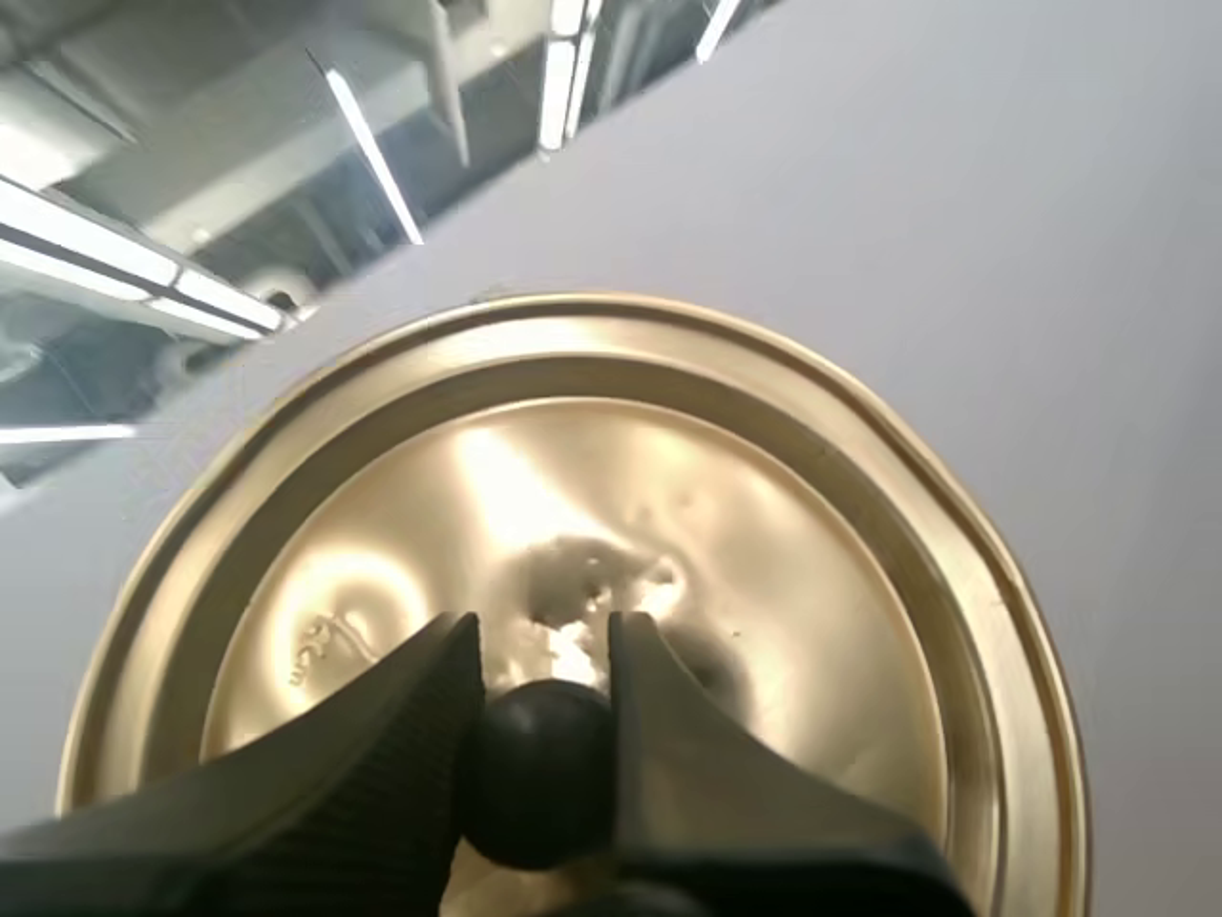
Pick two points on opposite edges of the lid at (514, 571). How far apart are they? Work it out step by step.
Actual span ≈ 15.6 cm
Edges: (161, 531), (1043, 631)
Apparent span = √((1043 - 161)² + (631 - 531)²) = 888 px
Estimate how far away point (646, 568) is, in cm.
14.1
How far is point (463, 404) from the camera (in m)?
0.15
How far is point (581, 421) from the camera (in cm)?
14.8
